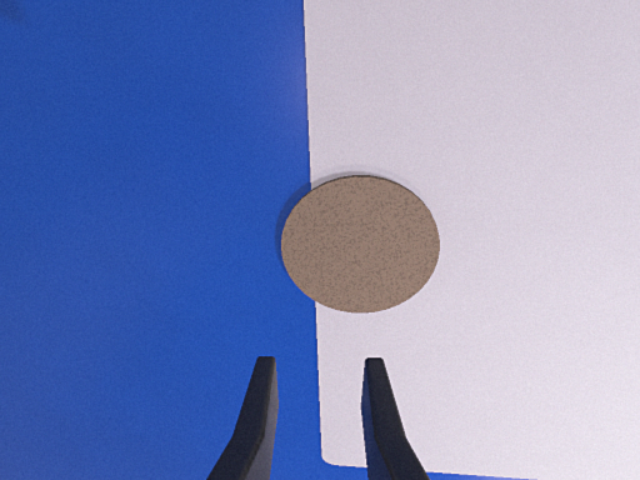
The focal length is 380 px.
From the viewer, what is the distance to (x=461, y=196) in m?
0.23

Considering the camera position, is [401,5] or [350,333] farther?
[350,333]

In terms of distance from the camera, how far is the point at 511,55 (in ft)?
0.62

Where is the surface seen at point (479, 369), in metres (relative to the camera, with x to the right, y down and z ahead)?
(0.126, 0.102, 0.298)

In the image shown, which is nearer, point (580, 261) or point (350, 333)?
point (580, 261)

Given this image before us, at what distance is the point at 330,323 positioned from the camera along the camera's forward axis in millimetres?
288

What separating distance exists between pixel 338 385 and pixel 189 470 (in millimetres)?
220

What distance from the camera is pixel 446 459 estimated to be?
35.8 centimetres

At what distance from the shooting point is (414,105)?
0.676 ft

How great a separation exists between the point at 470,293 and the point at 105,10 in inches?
10.88

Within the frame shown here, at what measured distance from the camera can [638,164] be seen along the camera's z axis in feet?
0.69

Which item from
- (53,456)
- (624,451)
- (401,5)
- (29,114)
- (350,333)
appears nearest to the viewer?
(401,5)

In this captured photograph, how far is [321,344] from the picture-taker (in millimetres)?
299

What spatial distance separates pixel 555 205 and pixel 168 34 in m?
0.24

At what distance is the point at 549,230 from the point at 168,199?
0.24 metres

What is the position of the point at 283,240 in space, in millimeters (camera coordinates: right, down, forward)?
(-25, 0, 251)

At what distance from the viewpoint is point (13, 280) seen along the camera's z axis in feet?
0.97
